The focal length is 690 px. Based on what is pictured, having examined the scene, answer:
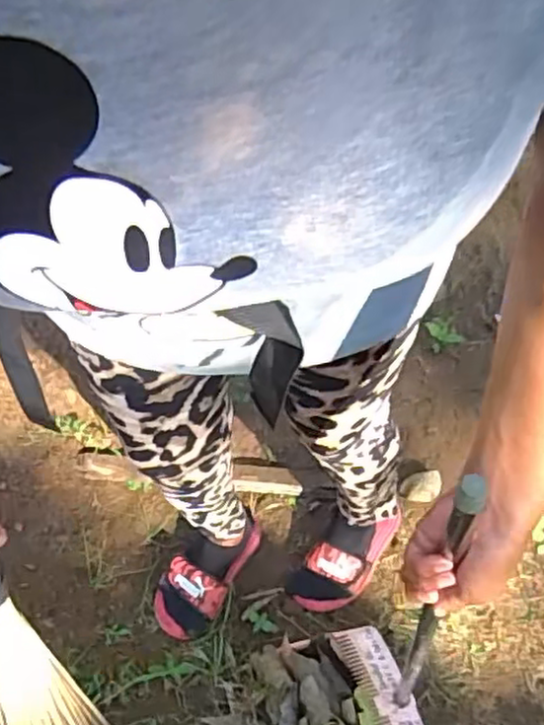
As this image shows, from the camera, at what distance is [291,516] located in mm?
1299

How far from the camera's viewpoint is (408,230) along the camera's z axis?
0.934 ft

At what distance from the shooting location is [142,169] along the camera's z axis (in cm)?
24.8

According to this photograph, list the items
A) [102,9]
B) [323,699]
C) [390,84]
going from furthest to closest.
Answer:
[323,699]
[390,84]
[102,9]

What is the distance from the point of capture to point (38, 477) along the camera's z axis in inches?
47.64

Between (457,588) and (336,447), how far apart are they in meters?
0.297

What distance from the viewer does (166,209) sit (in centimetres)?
26.4

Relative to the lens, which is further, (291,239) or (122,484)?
(122,484)

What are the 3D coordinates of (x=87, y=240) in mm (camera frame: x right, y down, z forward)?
(-71, -45, 273)

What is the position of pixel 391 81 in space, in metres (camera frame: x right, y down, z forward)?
(0.035, -0.082, 0.231)

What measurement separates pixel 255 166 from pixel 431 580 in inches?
15.19

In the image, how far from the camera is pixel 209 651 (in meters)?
1.078

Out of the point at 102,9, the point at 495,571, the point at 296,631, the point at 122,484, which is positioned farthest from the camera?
the point at 122,484

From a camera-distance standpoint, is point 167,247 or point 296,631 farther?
point 296,631

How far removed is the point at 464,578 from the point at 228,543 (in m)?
0.693

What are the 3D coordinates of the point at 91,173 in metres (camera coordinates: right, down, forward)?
(-0.062, -0.063, 0.248)

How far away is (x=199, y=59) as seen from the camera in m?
0.219

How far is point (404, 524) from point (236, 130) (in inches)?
46.64

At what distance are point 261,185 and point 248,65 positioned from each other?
0.044m

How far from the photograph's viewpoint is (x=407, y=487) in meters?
1.382

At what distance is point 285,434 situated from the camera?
4.512 ft

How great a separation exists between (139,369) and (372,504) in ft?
1.801

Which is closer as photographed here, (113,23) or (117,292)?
(113,23)
